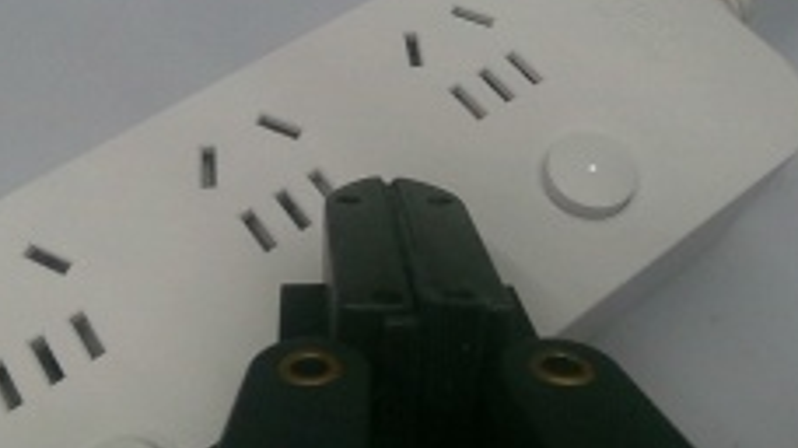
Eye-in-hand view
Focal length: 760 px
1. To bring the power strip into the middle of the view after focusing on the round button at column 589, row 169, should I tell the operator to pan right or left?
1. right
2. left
2
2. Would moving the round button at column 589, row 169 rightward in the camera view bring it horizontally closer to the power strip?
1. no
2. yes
1
